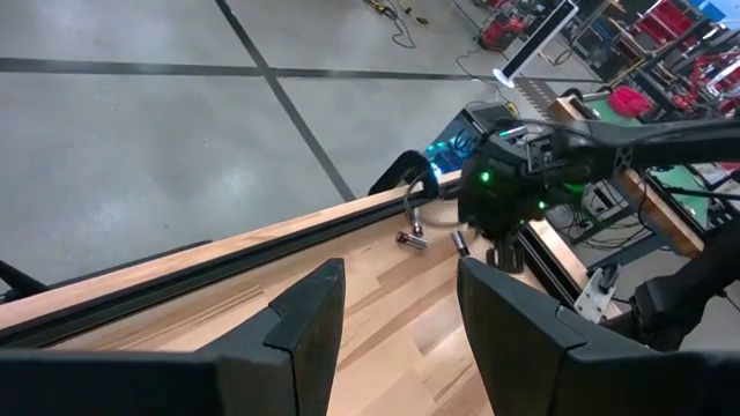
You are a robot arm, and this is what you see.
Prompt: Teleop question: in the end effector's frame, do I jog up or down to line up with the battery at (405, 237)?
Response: Down.

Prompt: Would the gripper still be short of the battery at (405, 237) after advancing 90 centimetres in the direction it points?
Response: No.

